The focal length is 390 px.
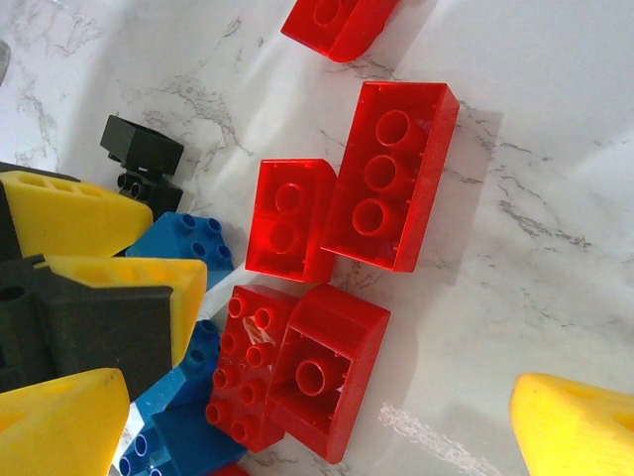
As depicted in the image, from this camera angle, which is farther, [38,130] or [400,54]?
[38,130]

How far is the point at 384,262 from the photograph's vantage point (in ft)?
0.434

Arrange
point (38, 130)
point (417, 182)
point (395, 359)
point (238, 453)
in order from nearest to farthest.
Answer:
1. point (417, 182)
2. point (395, 359)
3. point (238, 453)
4. point (38, 130)

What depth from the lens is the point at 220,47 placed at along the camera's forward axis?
0.728ft

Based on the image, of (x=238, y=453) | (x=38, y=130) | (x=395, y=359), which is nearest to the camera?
(x=395, y=359)

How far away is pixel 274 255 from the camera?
6.30 inches

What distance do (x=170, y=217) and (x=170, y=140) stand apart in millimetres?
65

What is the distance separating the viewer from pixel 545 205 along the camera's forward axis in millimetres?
127

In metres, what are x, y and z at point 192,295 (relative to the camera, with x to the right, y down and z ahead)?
(-0.045, 0.020, 0.142)

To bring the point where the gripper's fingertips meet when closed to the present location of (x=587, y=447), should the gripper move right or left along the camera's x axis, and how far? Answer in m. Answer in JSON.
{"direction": "right", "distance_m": 0.048}

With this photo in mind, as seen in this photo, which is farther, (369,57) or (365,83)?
(369,57)

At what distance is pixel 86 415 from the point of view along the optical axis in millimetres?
79

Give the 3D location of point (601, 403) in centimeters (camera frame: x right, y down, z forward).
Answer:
(5.5, 3.1, 7.4)

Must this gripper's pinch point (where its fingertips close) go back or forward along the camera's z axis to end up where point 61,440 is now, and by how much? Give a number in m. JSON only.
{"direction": "back", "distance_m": 0.021}

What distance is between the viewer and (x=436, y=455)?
0.454ft

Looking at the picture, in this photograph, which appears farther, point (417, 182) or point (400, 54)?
point (400, 54)

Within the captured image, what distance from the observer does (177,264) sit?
15.0 centimetres

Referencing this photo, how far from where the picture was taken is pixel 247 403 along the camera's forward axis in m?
0.157

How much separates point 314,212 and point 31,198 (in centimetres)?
11.8

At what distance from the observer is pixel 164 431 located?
16.5 cm

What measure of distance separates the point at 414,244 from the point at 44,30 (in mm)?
415

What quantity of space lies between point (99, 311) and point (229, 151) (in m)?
0.121

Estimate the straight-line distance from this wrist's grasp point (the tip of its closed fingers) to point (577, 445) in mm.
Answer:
52

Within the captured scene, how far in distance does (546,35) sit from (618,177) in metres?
0.054

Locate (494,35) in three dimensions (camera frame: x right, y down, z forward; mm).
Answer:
(64, -75, 140)

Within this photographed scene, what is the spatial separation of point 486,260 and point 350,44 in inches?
3.86

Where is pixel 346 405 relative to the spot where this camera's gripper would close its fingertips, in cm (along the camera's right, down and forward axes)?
(1.0, 2.2, 4.5)
